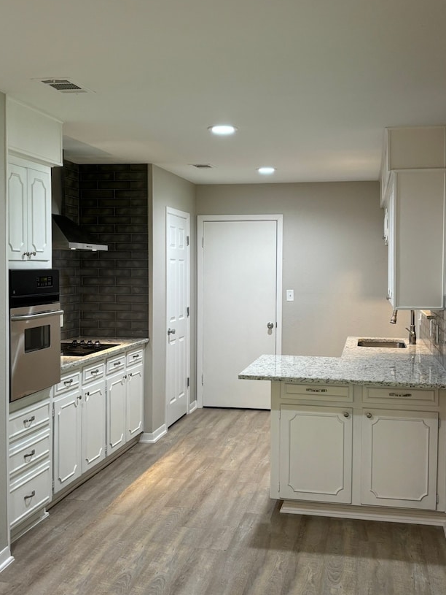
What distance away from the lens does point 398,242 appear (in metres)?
3.91

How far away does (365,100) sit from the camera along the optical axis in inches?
128

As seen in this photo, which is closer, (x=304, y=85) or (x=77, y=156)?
(x=304, y=85)

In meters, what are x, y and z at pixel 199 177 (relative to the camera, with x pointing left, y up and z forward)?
(0.23, 1.18, 6.29)

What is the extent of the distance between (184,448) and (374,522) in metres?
2.01

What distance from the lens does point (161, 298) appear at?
18.9 feet

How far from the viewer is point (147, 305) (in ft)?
18.1

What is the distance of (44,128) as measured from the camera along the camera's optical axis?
3.61m

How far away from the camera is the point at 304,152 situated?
15.8 ft

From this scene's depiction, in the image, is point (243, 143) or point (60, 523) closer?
point (60, 523)

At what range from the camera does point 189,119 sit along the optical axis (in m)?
3.74

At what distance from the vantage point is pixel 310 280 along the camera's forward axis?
21.8ft

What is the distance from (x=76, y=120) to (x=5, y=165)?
73 cm

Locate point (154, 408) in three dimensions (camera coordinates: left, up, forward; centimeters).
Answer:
(60, -97, 558)

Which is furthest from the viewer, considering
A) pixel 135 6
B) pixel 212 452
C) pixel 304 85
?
pixel 212 452

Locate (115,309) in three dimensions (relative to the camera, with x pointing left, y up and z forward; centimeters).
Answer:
(94, -10, 560)

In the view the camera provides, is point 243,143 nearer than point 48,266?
No

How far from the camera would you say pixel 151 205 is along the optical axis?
5.48 m

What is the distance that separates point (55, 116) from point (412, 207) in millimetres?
2181

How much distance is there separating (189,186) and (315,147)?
224 centimetres

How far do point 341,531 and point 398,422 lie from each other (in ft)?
2.34

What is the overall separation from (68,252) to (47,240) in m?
1.69

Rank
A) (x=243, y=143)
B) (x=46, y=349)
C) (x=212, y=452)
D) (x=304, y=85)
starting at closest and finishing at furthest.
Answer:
(x=304, y=85) → (x=46, y=349) → (x=243, y=143) → (x=212, y=452)
